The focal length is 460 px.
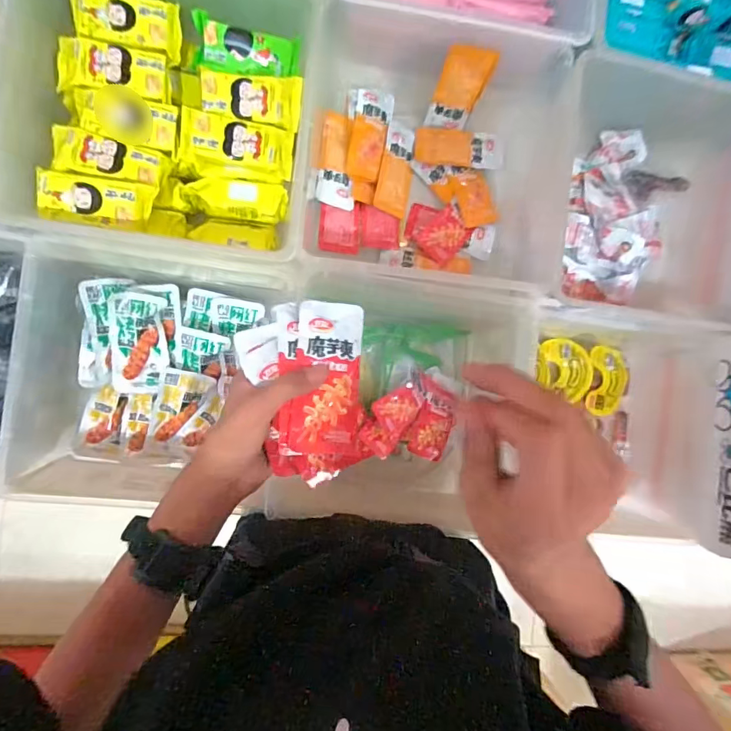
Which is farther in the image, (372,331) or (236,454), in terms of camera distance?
(372,331)

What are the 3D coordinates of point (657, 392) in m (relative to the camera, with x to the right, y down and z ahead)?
(0.472, 0.043, 0.740)

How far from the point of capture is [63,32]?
1.568ft

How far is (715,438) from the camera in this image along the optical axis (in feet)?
2.045

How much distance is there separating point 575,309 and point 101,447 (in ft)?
2.124

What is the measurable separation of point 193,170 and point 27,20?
0.617ft

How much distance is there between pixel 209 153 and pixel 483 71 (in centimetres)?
33.2

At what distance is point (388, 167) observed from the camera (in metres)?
0.602

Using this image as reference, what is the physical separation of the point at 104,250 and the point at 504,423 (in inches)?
21.17

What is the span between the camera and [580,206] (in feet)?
2.024

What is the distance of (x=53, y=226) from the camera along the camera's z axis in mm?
484

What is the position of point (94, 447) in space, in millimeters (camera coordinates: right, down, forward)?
(-363, 109, 613)

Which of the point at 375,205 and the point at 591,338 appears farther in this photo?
the point at 591,338

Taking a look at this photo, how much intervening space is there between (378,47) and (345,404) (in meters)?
0.498

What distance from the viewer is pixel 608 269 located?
617 mm

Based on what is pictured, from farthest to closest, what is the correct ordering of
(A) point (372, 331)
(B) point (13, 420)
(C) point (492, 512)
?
(A) point (372, 331) → (B) point (13, 420) → (C) point (492, 512)

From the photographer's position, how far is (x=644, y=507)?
741 mm

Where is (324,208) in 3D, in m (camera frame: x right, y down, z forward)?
(-0.053, -0.200, 0.585)

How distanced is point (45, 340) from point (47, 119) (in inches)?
9.72

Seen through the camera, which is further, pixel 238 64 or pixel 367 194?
pixel 367 194

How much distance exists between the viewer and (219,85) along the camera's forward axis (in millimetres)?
497

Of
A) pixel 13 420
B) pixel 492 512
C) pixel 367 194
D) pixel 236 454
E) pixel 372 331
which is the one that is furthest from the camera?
pixel 372 331

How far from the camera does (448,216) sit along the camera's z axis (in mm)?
613
